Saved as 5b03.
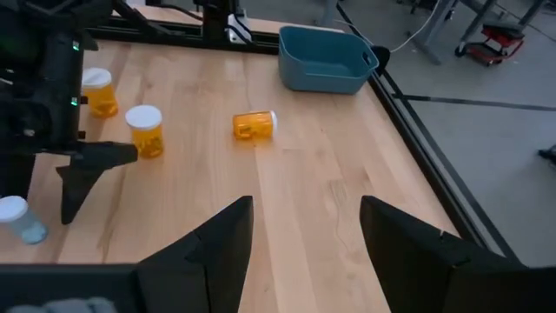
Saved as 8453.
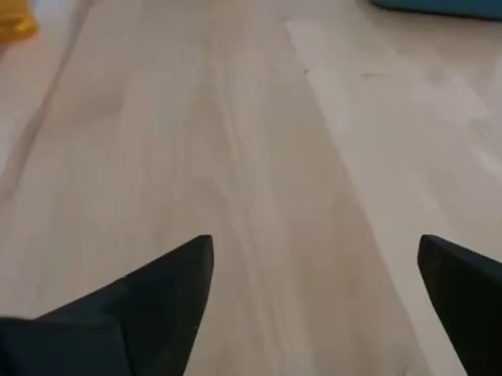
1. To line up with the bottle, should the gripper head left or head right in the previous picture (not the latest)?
Left.
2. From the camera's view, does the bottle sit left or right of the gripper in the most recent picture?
Left.
